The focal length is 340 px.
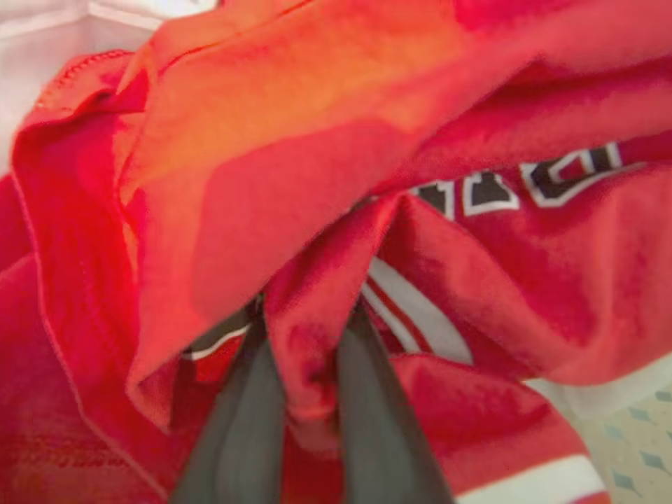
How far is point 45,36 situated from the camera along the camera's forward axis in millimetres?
78

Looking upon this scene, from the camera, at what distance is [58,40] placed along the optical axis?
0.264 ft

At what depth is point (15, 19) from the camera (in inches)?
2.78

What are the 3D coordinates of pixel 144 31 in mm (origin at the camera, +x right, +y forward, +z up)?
(-57, 92, 66)

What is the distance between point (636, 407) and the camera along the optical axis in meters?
0.144

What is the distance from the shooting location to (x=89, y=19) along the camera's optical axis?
0.083m

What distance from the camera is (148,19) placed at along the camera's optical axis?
9.0 cm

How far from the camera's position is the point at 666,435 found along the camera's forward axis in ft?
0.424

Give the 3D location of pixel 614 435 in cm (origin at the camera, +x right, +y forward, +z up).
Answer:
(10.7, 13.9, -7.1)

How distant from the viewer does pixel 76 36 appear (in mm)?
84
